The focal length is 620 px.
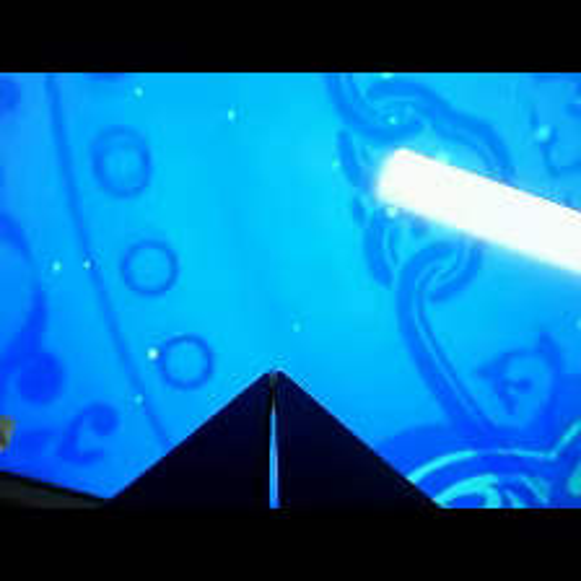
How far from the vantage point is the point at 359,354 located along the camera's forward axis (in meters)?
0.411

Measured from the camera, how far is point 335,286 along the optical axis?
40.7 centimetres

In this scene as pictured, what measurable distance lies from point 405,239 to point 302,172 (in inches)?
3.17

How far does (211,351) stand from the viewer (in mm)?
407

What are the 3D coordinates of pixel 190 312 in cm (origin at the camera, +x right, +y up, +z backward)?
(-5.2, -0.8, -40.4)

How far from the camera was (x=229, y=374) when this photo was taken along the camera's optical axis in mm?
409

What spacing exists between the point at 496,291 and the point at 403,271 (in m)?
0.064

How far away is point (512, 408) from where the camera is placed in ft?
1.376

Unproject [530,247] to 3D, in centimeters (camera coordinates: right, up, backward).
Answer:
(17.1, 3.5, -41.0)

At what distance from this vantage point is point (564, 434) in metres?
0.423

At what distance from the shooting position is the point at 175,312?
1.324ft

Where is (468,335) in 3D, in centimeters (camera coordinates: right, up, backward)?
(13.1, -2.4, -41.3)

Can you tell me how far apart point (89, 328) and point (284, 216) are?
0.144 metres

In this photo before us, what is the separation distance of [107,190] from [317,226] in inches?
5.34

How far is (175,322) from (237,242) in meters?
0.066

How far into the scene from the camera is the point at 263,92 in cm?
39.5

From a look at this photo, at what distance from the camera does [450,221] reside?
40.6 cm

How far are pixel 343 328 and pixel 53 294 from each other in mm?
189
